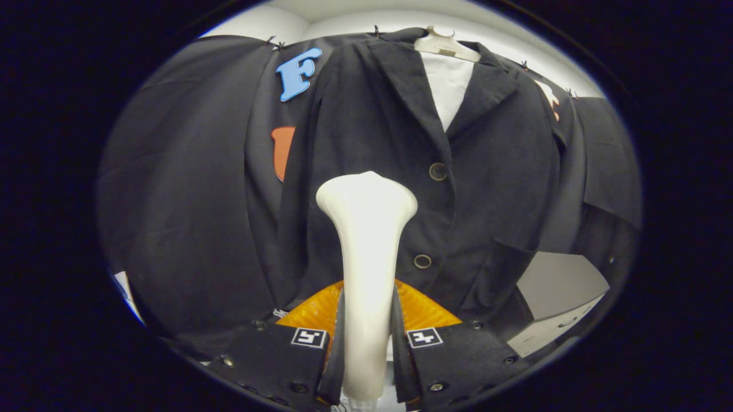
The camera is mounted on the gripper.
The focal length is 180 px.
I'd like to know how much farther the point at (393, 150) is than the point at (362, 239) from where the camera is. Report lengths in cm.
8.7 cm.
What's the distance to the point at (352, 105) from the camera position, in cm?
20.4 cm.
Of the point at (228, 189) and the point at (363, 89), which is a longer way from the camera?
The point at (228, 189).
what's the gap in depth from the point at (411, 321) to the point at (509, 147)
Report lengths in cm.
10.1 cm.
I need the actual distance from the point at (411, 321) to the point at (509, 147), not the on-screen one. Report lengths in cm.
25.2 cm.
